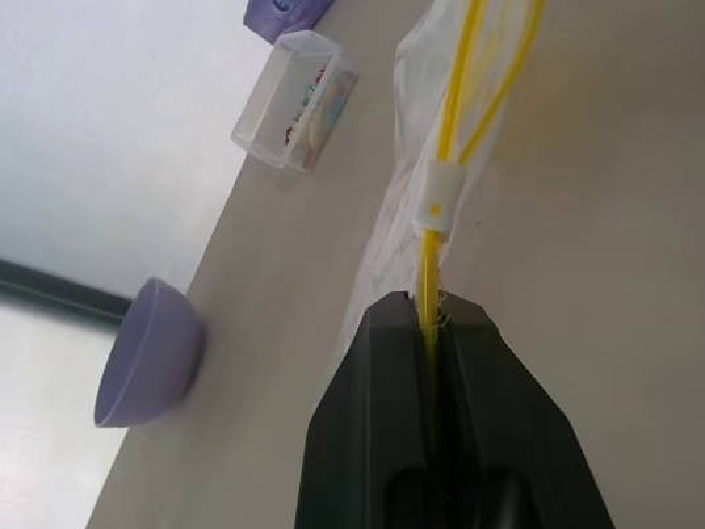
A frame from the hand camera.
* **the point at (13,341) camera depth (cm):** 74
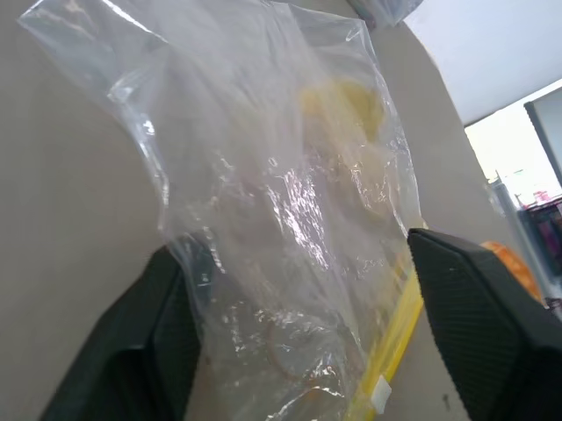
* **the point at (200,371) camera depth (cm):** 8
